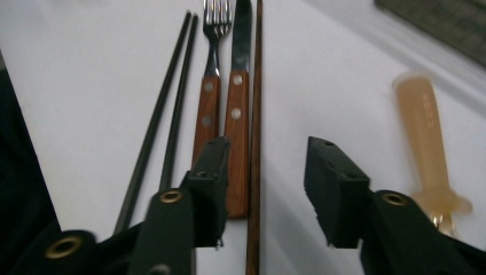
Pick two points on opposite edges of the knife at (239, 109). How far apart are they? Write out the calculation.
Real size: about 1.4 cm
Endpoints: (226, 109), (248, 109)
Apparent size = 248 - 226 = 22 px
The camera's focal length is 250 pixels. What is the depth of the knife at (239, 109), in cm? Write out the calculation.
Depth = focal length * real size / apparent size = 250 * 1.4 / 22 = 15.9 cm
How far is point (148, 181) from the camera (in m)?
0.148
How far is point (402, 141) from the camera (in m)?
0.141
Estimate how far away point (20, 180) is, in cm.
24.0
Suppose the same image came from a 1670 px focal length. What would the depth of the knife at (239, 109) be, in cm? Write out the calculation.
Depth = focal length * real size / apparent size = 1670 * 1.4 / 22 = 106.3 cm
